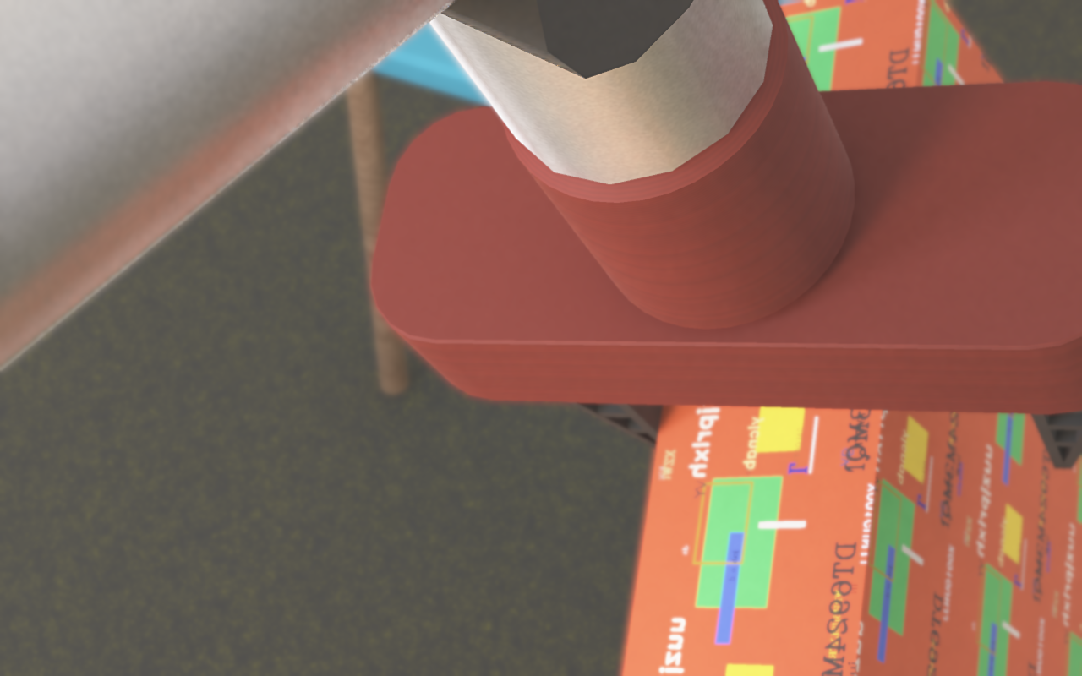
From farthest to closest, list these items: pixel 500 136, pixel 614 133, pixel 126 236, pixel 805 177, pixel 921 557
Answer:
1. pixel 921 557
2. pixel 500 136
3. pixel 805 177
4. pixel 614 133
5. pixel 126 236

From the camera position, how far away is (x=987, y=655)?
444 mm

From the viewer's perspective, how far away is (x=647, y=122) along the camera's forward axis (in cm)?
26.5

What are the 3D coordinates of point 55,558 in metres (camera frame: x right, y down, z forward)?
(-0.452, 0.206, 1.682)

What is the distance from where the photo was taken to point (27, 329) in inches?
5.81

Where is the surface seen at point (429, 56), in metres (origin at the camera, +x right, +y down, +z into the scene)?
(-0.089, -0.225, 1.444)

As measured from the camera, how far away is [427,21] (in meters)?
0.206

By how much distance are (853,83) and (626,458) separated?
52.05 inches

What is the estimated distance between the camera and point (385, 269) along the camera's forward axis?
35.8 cm

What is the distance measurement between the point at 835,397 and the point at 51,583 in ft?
4.709

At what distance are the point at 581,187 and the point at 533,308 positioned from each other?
6.1cm

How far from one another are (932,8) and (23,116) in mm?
343

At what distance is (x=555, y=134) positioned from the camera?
27.0cm

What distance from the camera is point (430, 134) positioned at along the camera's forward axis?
36.8 centimetres

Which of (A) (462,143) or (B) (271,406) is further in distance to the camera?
(B) (271,406)

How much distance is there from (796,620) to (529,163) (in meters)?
0.150

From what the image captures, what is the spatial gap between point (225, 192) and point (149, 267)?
0.132 m

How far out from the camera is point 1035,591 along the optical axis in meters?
0.474

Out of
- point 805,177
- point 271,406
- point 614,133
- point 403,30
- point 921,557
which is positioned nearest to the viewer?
point 403,30

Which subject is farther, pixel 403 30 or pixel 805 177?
pixel 805 177

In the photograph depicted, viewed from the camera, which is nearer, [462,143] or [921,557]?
[462,143]

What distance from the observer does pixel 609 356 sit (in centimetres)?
33.9

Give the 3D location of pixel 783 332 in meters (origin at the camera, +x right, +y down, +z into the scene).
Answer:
(0.043, -0.001, 0.321)
